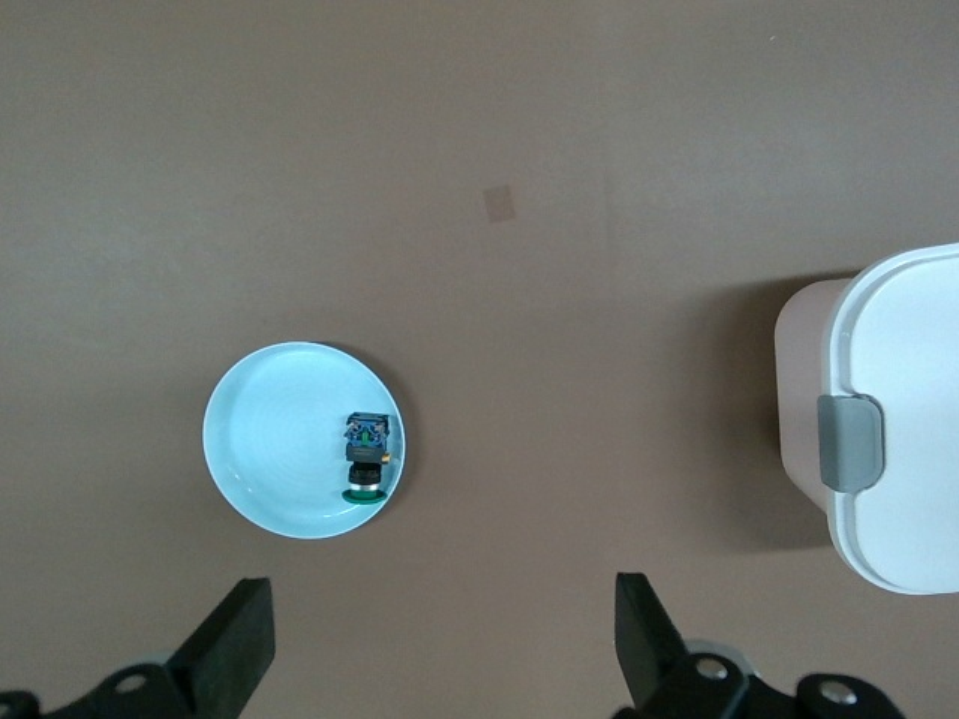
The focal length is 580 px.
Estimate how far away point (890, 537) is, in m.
0.385
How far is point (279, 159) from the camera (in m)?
0.506
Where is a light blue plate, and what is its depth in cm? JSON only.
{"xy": [277, 411], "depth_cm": 54.0}
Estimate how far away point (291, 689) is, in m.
0.587
